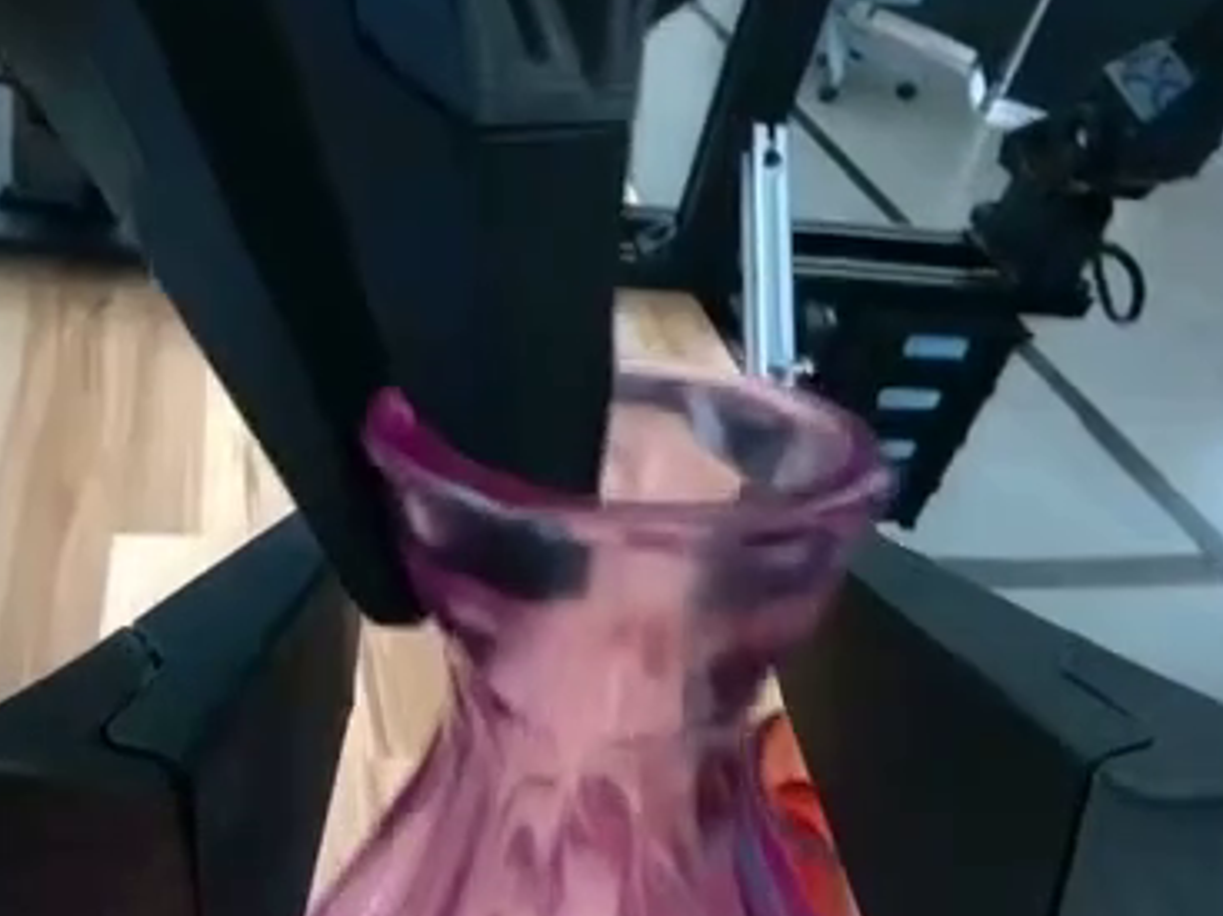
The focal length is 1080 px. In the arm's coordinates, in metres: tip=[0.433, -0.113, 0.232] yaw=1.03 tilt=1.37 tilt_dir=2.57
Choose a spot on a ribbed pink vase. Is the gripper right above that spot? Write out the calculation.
Ribbed pink vase: at (581, 827)
Going straight down, the gripper lands at: (580, 545)
Offset right in the image ≈ -0.002 m
Offset up in the image ≈ -0.035 m
Image right, in the arm's axes = (cos(yaw), sin(yaw)) = (cos(1.03), sin(1.03)) = (0.515, 0.857)
Image up, in the arm's axes = (-sin(yaw), cos(yaw)) = (-0.857, 0.515)
Move = offset right × image right + offset up × image up = -0.002 × (0.515, 0.857) + (-0.035) × (-0.857, 0.515) = (0.029, -0.020) m
Goal = tip + move = (0.433, -0.113) + (0.029, -0.020) = (0.462, -0.133) m
Length of the move = √(0.029² + (-0.020)²) = 0.035 m
Lined up (within 0.02 m)? 0.035 ≥ 0.02, so no
